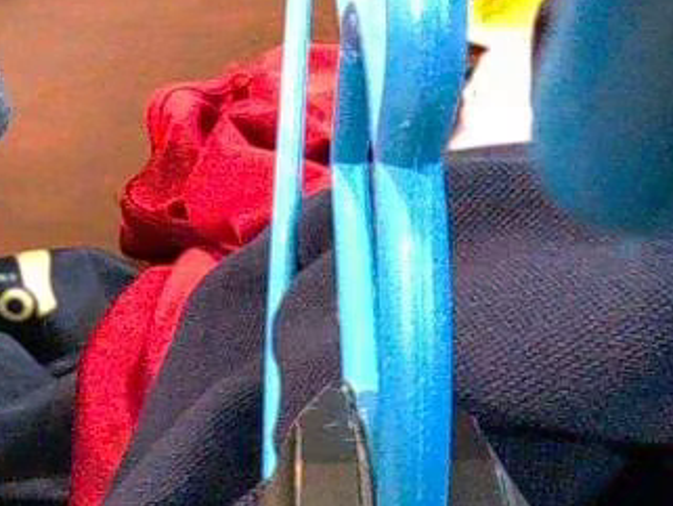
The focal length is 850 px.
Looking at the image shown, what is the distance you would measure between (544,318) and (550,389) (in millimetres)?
11

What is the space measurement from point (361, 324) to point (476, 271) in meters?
0.03

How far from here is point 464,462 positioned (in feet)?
0.28

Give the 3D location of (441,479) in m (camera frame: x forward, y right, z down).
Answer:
(0.068, 0.008, 0.018)

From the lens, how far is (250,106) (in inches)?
13.07

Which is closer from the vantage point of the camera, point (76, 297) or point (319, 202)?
point (319, 202)

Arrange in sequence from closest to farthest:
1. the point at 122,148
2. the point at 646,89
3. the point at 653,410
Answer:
the point at 646,89 < the point at 653,410 < the point at 122,148

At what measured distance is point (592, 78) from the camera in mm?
68

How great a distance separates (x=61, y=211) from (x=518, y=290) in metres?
0.30

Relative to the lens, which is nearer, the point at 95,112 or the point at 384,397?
the point at 384,397

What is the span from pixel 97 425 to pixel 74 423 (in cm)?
1.6

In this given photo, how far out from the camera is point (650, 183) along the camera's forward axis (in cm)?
7.0

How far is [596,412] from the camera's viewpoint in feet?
0.37

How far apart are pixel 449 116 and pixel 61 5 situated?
2.079ft

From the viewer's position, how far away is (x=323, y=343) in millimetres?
121

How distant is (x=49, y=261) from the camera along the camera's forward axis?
0.933 ft

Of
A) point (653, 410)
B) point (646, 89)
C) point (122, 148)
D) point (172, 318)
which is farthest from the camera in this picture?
point (122, 148)

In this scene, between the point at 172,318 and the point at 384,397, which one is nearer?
the point at 384,397

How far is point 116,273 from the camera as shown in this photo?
0.29m

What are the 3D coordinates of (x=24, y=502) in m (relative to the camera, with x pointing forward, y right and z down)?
(0.217, -0.083, 0.066)

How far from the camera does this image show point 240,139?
292 millimetres

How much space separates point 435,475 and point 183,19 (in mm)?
548

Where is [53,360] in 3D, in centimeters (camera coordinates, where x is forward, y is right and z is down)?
(26.3, -9.0, 3.4)
